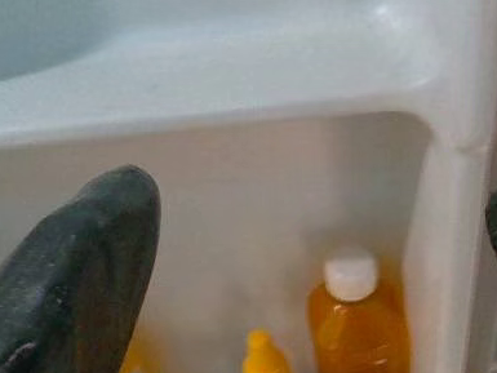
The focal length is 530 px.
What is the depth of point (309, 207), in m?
0.300
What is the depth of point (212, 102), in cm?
19.4
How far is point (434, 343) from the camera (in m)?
0.266
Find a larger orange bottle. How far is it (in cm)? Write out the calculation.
Pixel: (356, 347)
Opposite edges: (314, 346), (406, 331)
Size in pixels = √((406 − 314)² + (346 − 331)²) = 93 px
True size ≈ 5.6 cm
Depth = focal length × true size / size in pixels = 530 × 5.6 / 93 = 31.9 cm
